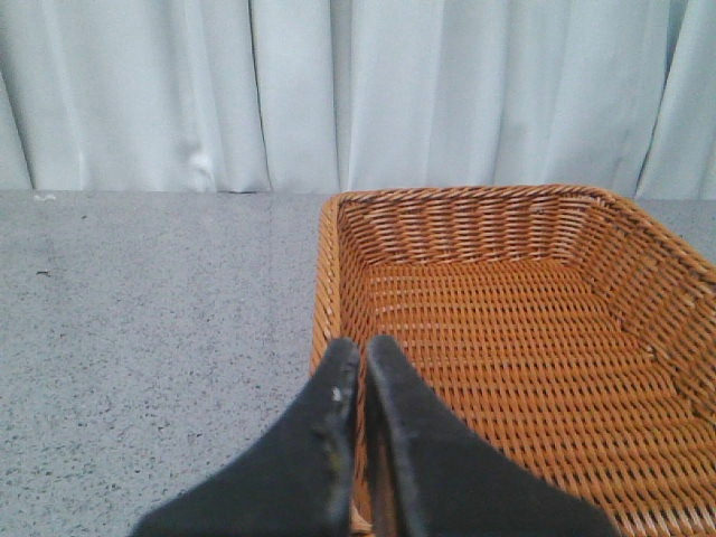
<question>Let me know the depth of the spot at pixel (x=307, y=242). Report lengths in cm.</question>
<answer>It's about 53.0 cm away.</answer>
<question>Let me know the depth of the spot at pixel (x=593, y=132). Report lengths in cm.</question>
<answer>It's about 60.2 cm away.</answer>
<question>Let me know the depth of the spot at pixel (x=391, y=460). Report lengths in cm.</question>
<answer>It's about 7.1 cm away.</answer>
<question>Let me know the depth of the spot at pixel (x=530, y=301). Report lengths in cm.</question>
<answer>It's about 41.0 cm away.</answer>
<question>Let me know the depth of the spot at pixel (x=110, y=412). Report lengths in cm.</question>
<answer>It's about 31.9 cm away.</answer>
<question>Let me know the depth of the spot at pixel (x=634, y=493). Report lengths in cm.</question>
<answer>It's about 25.9 cm away.</answer>
